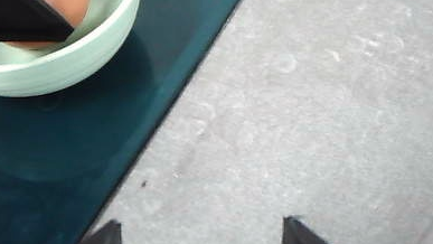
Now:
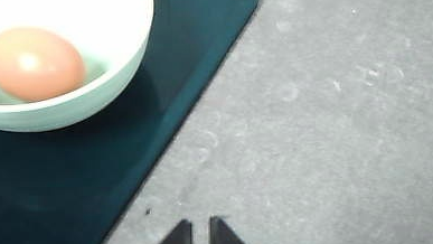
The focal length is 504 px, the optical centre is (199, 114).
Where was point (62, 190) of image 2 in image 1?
[56, 163]
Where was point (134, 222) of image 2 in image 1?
[131, 194]
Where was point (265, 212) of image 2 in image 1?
[263, 183]
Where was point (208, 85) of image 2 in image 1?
[205, 56]
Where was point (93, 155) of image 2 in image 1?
[88, 127]
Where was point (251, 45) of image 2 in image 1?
[248, 15]
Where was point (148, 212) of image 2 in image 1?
[144, 184]
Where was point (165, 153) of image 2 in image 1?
[161, 125]
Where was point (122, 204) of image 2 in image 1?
[118, 176]
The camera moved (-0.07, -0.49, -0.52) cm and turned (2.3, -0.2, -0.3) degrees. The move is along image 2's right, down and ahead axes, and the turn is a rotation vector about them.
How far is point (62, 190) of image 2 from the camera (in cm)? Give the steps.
Match in image 1: (56, 163)
Lens distortion: small
With the camera's turn undone = (56, 163) rotated by (-2.3, 0.2, 0.3) degrees = (57, 183)
Disparity in y = 183 - 190 = -7 px, too small to triangulate
Depth ≈ 27.7 cm
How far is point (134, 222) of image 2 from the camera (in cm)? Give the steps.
Match in image 1: (131, 194)
Lens distortion: small
With the camera's turn undone = (131, 194) rotated by (-2.3, 0.2, 0.3) degrees = (132, 214)
Disparity in y = 214 - 222 = -8 px, too small to triangulate
Depth ≈ 27.1 cm
